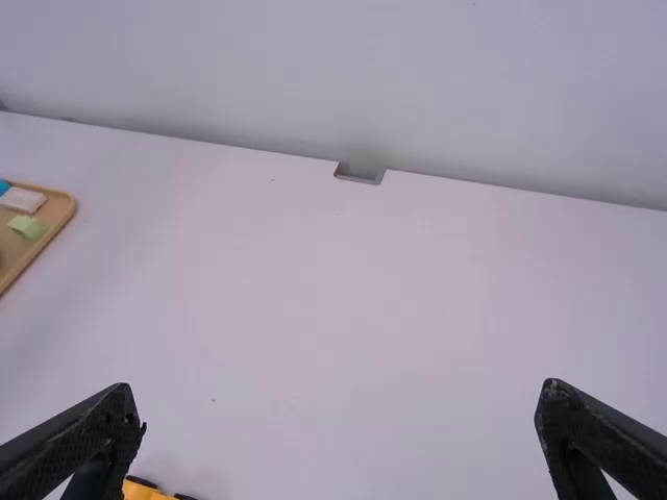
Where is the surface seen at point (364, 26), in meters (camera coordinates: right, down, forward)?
(0.031, -0.241, 0.427)

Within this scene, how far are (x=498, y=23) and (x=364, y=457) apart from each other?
41.0cm

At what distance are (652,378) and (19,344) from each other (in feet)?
2.066

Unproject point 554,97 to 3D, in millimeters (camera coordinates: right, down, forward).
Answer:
(225, -161, 415)

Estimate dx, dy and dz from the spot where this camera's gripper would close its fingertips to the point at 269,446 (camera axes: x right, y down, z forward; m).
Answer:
(-0.057, 0.131, 0.258)

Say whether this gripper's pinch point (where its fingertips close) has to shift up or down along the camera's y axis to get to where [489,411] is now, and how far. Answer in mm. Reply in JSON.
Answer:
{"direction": "down", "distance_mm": 99}

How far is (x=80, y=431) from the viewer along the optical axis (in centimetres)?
7.5

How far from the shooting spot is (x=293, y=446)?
13.78 inches

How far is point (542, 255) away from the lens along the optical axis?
42.8cm

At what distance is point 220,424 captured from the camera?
14.53 inches

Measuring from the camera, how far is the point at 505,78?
417 millimetres

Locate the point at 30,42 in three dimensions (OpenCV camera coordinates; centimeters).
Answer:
(-46.6, -32.7, 62.2)

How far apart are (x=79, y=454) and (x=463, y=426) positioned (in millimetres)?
326

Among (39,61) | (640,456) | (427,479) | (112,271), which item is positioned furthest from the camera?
(39,61)

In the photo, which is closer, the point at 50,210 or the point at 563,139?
the point at 563,139

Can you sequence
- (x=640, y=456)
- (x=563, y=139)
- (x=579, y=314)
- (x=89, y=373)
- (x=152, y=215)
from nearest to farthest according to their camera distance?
(x=640, y=456), (x=579, y=314), (x=89, y=373), (x=563, y=139), (x=152, y=215)

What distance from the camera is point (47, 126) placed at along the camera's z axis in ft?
2.326

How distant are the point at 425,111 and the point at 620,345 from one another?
12.35 inches

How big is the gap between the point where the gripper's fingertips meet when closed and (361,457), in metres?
0.278

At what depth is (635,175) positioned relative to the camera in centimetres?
44.8

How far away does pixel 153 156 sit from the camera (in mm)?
616

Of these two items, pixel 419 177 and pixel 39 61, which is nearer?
pixel 419 177

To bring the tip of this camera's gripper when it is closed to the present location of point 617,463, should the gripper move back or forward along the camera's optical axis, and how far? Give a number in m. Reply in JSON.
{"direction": "back", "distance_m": 0.027}

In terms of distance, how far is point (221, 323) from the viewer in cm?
43.1

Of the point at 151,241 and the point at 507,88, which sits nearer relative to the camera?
the point at 507,88

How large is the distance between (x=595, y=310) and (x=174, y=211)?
49.8cm

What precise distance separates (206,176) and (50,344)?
27.9 centimetres
